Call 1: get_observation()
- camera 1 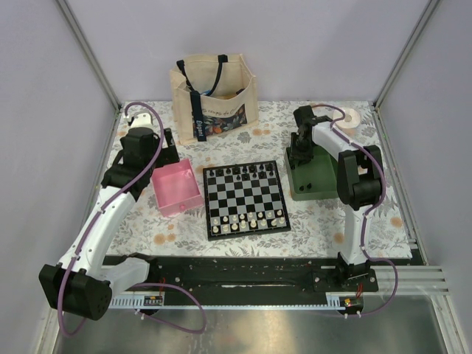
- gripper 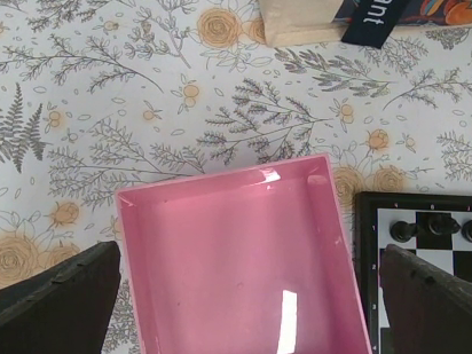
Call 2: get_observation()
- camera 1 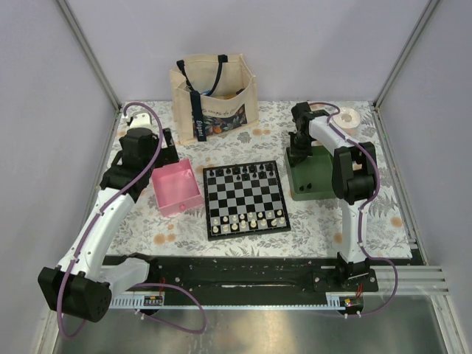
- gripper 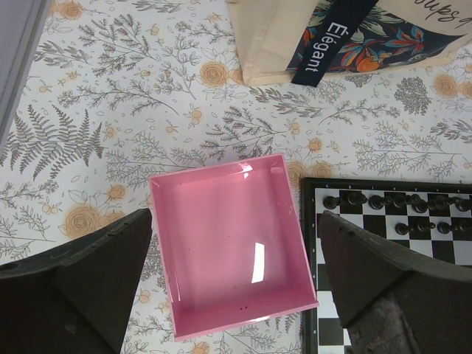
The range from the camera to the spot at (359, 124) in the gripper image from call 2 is 416 millimetres.
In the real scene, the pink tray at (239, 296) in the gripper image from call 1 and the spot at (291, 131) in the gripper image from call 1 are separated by 148 millimetres, point to point.
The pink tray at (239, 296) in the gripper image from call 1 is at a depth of 357 millimetres.
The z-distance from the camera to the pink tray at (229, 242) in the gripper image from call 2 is 365 millimetres.
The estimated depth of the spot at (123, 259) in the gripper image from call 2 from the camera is 118 millimetres.
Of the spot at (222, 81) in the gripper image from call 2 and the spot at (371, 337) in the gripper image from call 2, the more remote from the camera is the spot at (222, 81) in the gripper image from call 2.
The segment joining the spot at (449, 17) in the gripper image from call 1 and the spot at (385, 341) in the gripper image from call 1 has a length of 272 millimetres.
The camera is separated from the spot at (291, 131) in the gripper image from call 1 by 392 millimetres.
